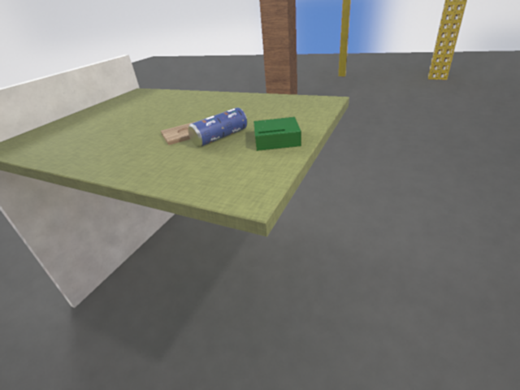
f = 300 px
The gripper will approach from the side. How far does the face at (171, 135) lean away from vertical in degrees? about 89°
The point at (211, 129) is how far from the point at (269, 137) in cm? about 13 cm
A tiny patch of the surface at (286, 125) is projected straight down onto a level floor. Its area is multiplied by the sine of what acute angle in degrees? about 89°
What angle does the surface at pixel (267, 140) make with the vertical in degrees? about 0°
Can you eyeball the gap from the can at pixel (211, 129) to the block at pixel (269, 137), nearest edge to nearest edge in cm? about 3 cm
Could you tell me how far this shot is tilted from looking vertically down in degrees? about 56°
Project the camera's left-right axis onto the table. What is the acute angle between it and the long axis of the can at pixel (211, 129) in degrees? about 41°
